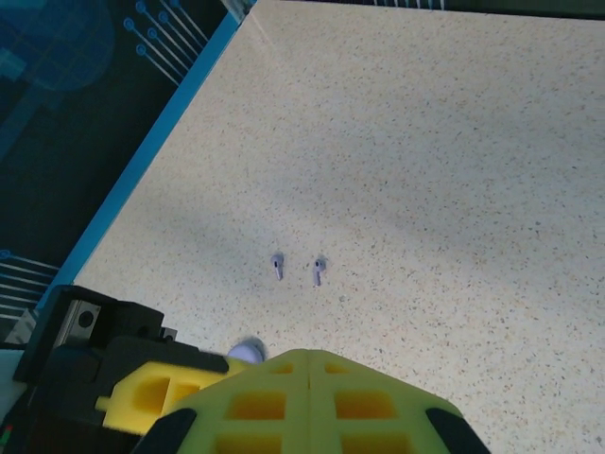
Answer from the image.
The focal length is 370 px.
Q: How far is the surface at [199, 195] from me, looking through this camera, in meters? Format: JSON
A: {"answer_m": 0.595}
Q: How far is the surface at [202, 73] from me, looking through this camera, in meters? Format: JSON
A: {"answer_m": 0.725}
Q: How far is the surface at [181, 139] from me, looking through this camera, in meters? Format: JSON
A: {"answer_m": 0.665}
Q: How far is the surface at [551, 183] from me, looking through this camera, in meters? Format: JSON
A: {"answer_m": 0.380}
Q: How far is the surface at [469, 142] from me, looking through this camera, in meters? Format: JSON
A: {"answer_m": 0.434}
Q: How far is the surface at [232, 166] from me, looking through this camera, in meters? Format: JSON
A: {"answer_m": 0.586}
